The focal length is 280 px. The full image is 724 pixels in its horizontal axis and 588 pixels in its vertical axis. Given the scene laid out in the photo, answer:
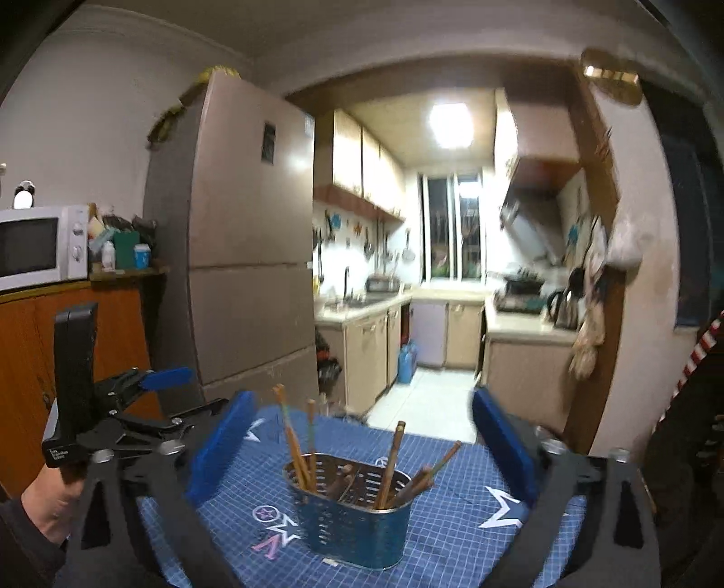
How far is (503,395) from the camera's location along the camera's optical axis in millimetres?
1241

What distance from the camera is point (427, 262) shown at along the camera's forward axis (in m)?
3.311

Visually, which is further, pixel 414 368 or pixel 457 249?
pixel 457 249

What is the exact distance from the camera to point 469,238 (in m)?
3.065

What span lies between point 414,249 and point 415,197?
0.635m

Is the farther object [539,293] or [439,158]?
[439,158]

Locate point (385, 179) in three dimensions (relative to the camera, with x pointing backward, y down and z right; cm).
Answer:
(-251.7, -126.0, 24.0)

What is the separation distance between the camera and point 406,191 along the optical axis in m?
3.131

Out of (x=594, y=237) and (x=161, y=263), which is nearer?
(x=161, y=263)

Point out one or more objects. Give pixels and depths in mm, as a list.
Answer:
- holder (353, 511): 228 mm

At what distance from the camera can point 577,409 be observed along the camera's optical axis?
39.15 inches

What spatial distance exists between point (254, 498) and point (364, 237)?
9.610ft

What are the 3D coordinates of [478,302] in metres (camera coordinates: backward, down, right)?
(-2.551, -0.053, 1.142)

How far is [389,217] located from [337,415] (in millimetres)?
2212

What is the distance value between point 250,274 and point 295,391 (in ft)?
1.671

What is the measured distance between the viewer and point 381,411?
204.7 cm

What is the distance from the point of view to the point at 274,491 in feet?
1.269

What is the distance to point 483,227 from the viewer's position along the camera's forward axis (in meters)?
2.907
